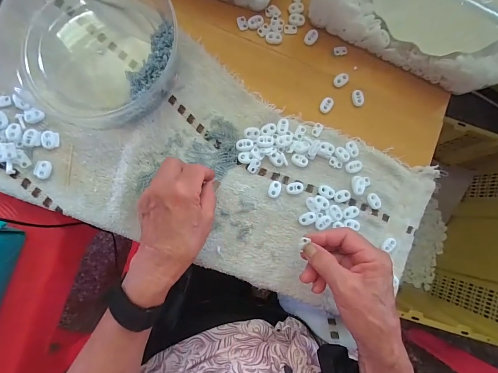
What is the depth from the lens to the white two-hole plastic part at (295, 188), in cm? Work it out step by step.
Edge pixels: (285, 188), (304, 188)
Physical span across the line of sight: about 2.4 cm
Span in pixels = 304 - 285 = 19 px
Focal length: about 290 px
Distance = focal length * physical span / span in pixels = 290 * 2.4 / 19 = 36.6 cm
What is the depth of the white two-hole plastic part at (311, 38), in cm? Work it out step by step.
Edge pixels: (311, 29), (311, 45)
Physical span across the line of sight: about 2.2 cm
Span in pixels = 45 - 29 = 16 px
Distance = focal length * physical span / span in pixels = 290 * 2.2 / 16 = 39.9 cm
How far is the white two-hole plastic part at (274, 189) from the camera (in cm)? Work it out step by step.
Edge pixels: (274, 180), (274, 198)
Physical span across the line of sight: about 2.3 cm
Span in pixels = 198 - 180 = 18 px
Distance = focal length * physical span / span in pixels = 290 * 2.3 / 18 = 37.1 cm
